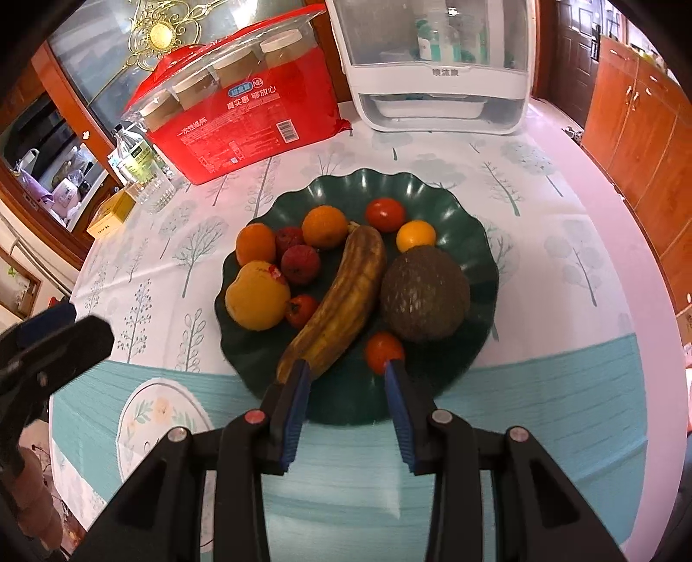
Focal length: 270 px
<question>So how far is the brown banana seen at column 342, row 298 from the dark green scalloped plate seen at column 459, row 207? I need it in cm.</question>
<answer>~13.5 cm</answer>
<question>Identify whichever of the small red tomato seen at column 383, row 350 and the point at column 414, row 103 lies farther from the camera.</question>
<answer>I think the point at column 414, row 103.</answer>
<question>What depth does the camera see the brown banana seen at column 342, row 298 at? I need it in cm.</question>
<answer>Roughly 17.8 cm from the viewpoint.</answer>
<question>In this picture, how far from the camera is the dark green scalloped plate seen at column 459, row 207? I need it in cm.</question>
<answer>Somewhere near 21.1 cm.</answer>
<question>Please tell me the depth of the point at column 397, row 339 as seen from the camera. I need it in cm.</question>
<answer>About 17.6 cm.</answer>
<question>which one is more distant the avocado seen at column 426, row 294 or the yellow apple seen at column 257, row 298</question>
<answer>It's the yellow apple.</answer>
